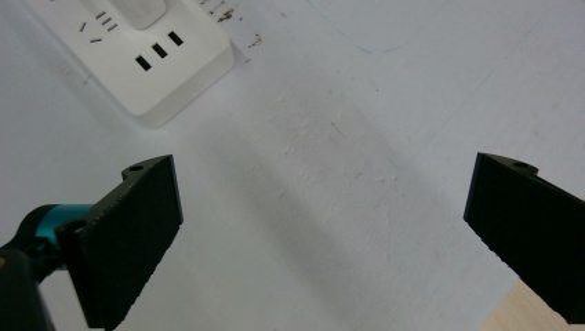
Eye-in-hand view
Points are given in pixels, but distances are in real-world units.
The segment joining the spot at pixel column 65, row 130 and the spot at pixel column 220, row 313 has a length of 17 centimeters.
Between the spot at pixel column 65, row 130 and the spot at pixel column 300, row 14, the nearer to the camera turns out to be the spot at pixel column 65, row 130.
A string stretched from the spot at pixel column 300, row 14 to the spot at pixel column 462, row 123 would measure 16 centimeters.
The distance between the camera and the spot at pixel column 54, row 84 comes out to 22 centimeters.
